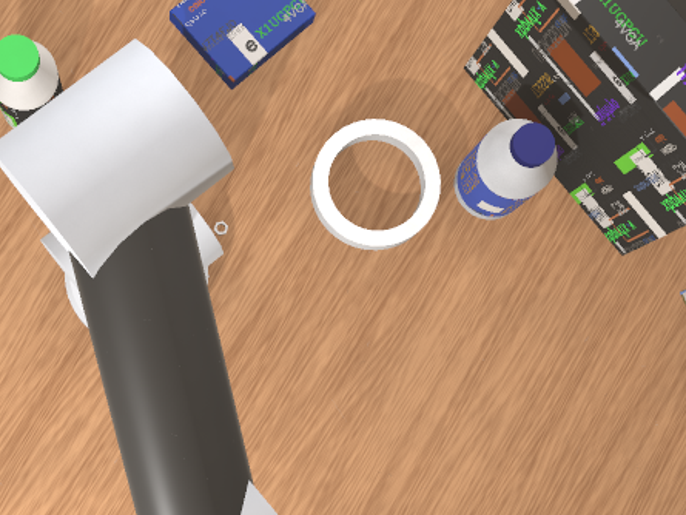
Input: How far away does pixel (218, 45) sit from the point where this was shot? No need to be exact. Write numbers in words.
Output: four feet
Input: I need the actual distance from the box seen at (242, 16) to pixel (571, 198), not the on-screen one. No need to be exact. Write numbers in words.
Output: one foot
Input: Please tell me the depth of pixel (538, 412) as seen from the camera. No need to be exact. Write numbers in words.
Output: four feet
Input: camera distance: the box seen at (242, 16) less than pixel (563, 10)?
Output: nope
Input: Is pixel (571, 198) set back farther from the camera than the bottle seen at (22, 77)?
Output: yep
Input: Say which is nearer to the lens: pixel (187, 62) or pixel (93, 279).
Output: pixel (93, 279)
